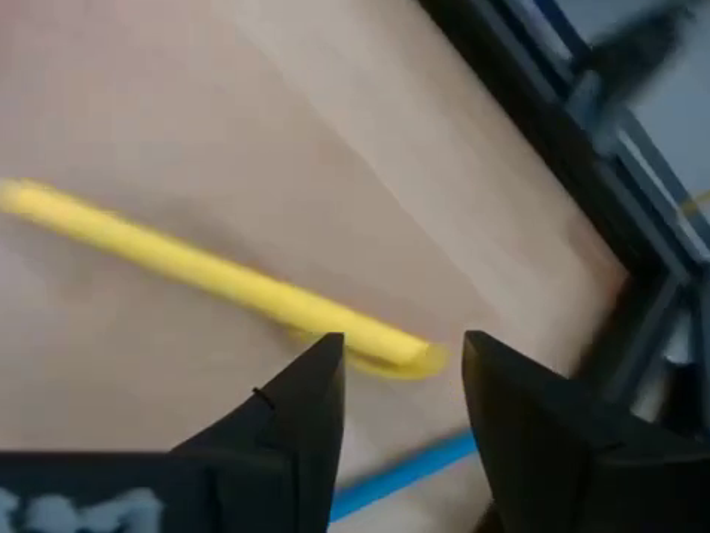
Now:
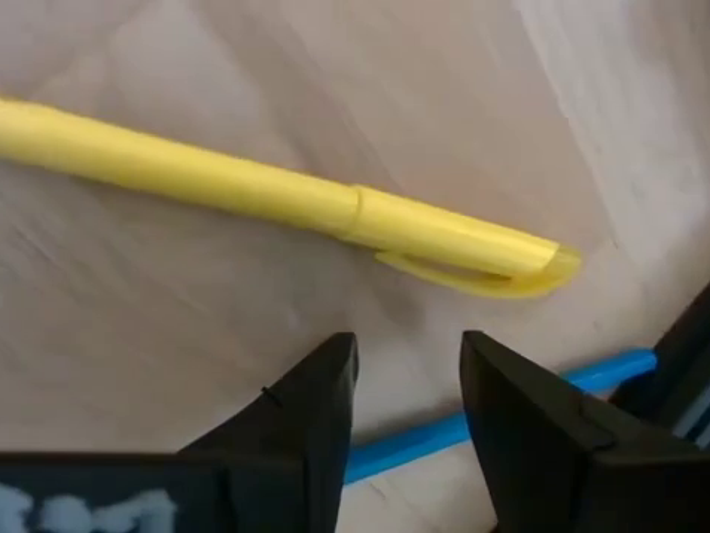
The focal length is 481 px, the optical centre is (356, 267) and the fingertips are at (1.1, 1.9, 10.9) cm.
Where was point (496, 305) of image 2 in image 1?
[390, 385]
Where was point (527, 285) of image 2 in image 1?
[409, 370]
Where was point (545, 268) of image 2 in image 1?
[416, 359]
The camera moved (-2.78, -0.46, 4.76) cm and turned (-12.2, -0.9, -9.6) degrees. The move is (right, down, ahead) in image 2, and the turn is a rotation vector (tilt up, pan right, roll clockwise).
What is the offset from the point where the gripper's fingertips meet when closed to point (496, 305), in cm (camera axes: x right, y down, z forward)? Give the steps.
Same point in image 1: (390, 385)
Lens distortion: small
Without the rotation = (390, 385) rotated by (12.2, 0.9, 9.6) degrees = (385, 285)
Shift in x = 385 - 496 = -111 px
Pixels from centre = 385 - 356 = 29 px
Depth = (focal length * move right - pixels from centre * move ahead) / shift = (481 * (-2.78) - 29 * 4.76) / (-111) = (-1337.18 - 138.04) / (-111) = -1475.22 / (-111) = 13.3 cm
Right of the camera = (x - centre x) * depth / focal length = (496 - 356) * 13.3 / 481 = 3.9 cm
Down from the camera = (y - centre y) * depth / focal length = (305 - 267) * 13.3 / 481 = 1.1 cm
Offset = (right, down, depth) - fingertips = (3.9, 1.1, 13.3) - (1.1, 1.9, 10.9) = (2.8, -0.8, 2.4) cm
Would the fingertips close on that exact spot? no
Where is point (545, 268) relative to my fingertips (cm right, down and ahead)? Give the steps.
Same point in image 1: (416, 359)
Lens distortion: small
Without the rotation = (416, 359) rotated by (12.2, 0.9, 9.6) degrees = (415, 265)
Shift in x = 415 - 545 = -130 px
Pixels from centre = 415 - 356 = 59 px
Depth = (focal length * move right - pixels from centre * move ahead) / shift = (481 * (-2.78) - 59 * 4.76) / (-130) = (-1337.18 - 280.84) / (-130) = -1618.02 / (-130) = 12.4 cm
Right of the camera = (x - centre x) * depth / focal length = (545 - 356) * 12.4 / 481 = 4.9 cm
Down from the camera = (y - centre y) * depth / focal length = (268 - 267) * 12.4 / 481 = 0.0 cm
Offset = (right, down, depth) - fingertips = (4.9, 0.0, 12.4) - (1.1, 1.9, 10.9) = (3.8, -1.9, 1.5) cm
Would the fingertips close on that exact spot? no
